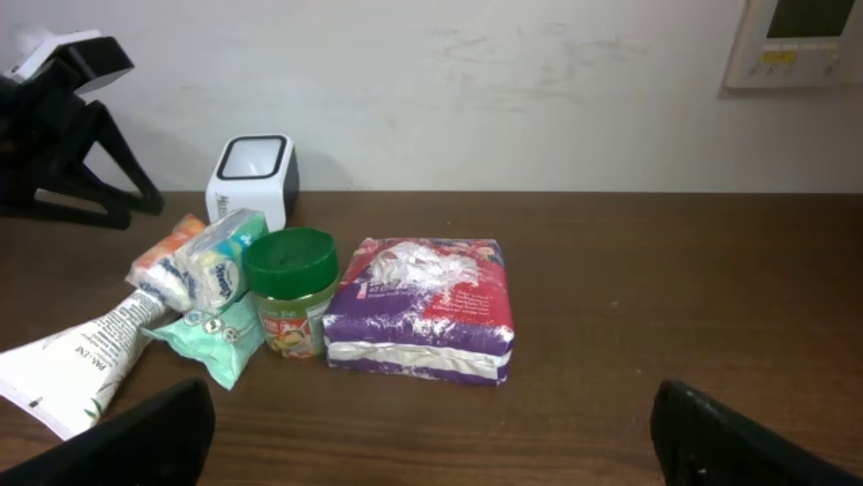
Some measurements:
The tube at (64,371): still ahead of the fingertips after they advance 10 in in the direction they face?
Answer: No.
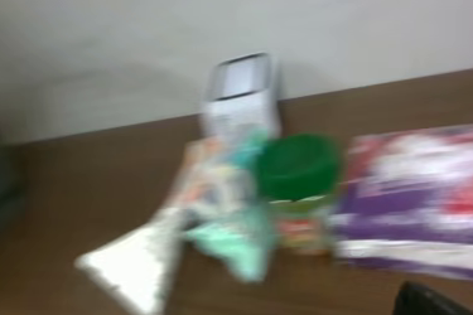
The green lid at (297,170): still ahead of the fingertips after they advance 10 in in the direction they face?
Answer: No.
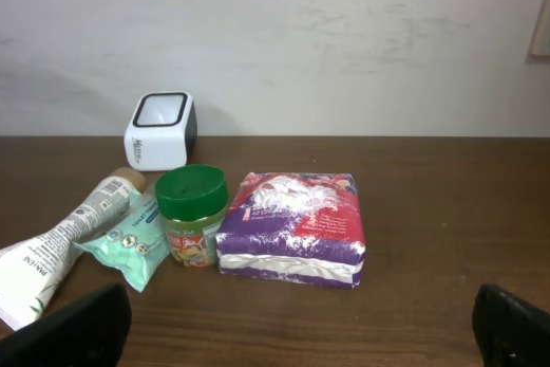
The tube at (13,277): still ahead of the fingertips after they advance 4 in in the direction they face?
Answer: Yes.
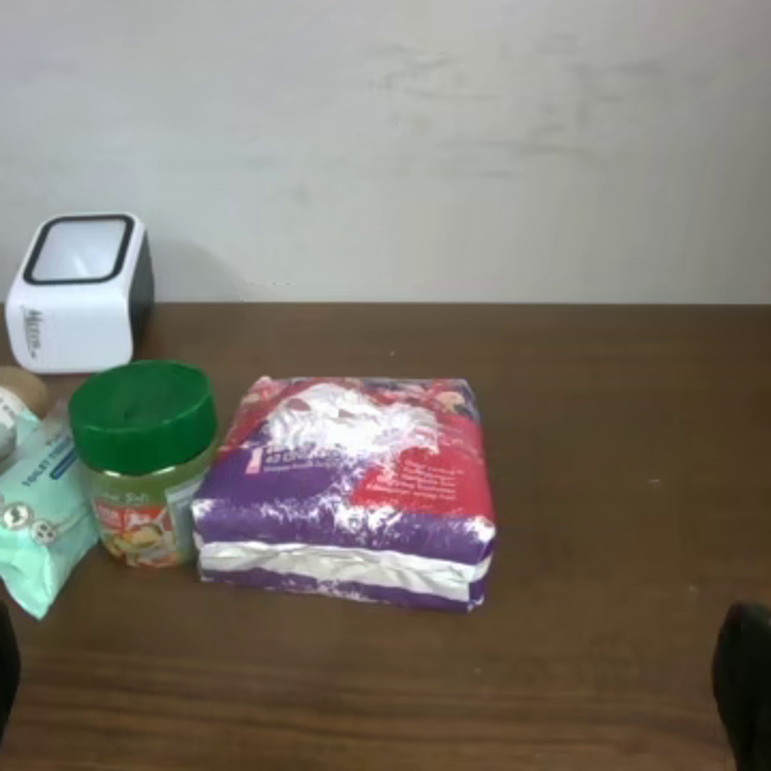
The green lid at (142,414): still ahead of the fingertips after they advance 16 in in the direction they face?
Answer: No.
